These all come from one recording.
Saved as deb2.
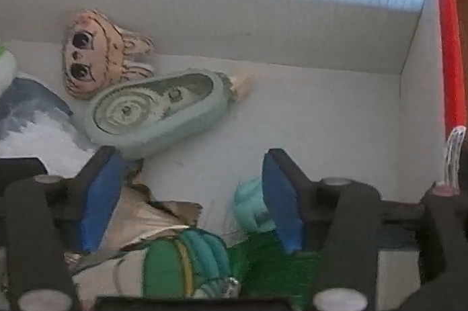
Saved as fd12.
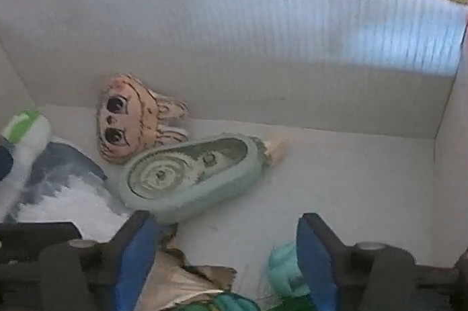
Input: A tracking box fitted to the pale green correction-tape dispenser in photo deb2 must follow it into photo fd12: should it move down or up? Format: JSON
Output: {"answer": "down"}
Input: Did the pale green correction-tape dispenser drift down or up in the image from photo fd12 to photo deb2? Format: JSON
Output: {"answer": "up"}
